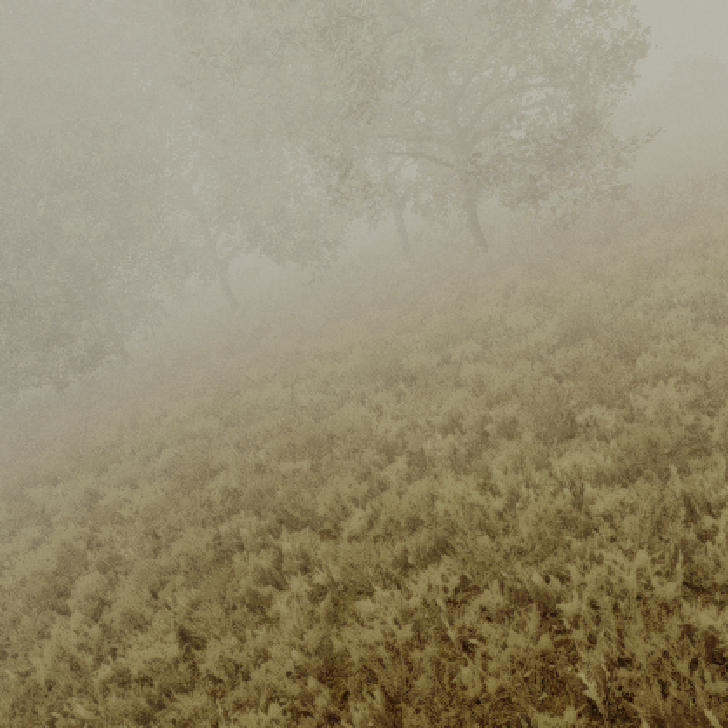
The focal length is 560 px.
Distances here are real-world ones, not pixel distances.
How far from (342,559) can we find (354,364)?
584 centimetres

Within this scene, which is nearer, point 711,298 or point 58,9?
point 711,298

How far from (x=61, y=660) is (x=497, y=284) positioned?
985cm

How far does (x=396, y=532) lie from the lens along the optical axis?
17.4 feet

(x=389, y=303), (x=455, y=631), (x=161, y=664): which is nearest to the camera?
(x=455, y=631)

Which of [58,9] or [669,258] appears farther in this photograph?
[58,9]

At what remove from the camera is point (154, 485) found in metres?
8.31

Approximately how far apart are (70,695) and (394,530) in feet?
10.2

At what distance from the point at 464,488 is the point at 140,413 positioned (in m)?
11.3

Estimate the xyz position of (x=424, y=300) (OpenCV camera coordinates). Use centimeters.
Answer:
(154, -157, 1392)

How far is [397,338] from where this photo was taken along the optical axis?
1206 centimetres

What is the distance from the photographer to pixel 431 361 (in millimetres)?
8658

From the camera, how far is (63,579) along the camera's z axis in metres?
7.02

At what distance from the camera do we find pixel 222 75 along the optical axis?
16.9 meters

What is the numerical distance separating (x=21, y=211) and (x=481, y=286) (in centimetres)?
1584

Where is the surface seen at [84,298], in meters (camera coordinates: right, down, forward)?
(-9.74, -2.25, 20.16)

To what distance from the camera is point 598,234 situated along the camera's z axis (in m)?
13.1

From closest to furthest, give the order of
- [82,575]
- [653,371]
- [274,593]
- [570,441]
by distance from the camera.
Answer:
1. [274,593]
2. [570,441]
3. [653,371]
4. [82,575]

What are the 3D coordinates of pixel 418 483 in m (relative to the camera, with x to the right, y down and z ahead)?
(0.57, 1.22, 5.62)

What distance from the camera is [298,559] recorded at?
18.5ft

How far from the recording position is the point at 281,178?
23.7m

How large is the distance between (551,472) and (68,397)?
19532mm

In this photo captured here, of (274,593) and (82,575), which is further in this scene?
(82,575)
